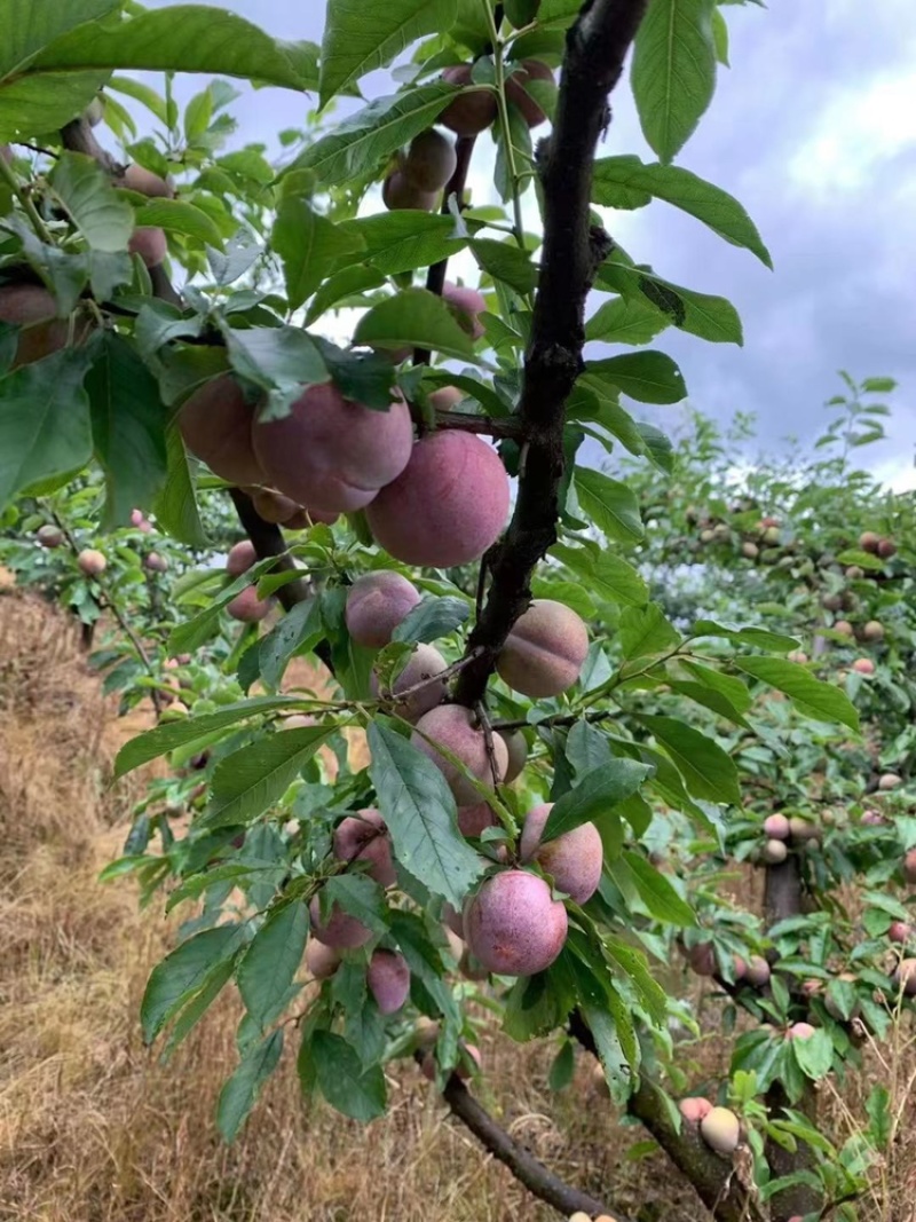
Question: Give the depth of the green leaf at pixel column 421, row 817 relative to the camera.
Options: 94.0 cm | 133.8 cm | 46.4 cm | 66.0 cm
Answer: 46.4 cm

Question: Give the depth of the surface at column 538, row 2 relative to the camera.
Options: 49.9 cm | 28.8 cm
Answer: 49.9 cm

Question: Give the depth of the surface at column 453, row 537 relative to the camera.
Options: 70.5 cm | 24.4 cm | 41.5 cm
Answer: 41.5 cm

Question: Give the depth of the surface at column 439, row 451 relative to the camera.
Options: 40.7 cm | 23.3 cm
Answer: 40.7 cm

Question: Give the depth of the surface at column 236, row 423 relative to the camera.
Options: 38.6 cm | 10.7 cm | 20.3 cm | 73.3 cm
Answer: 38.6 cm

